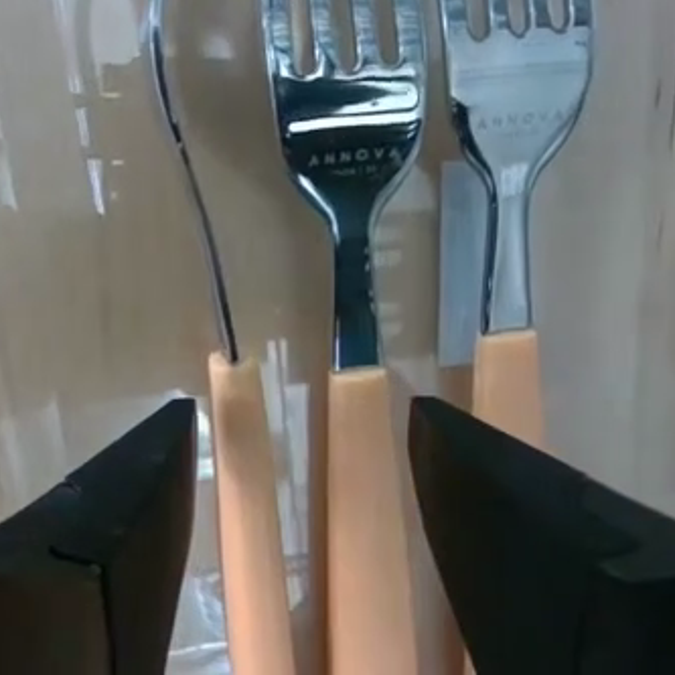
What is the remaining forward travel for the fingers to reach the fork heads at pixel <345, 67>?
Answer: 1.5 centimetres
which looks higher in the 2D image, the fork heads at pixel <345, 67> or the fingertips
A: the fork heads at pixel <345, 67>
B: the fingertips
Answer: A
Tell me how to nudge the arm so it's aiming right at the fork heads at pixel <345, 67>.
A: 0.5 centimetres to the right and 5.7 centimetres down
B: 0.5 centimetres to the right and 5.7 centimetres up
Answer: B
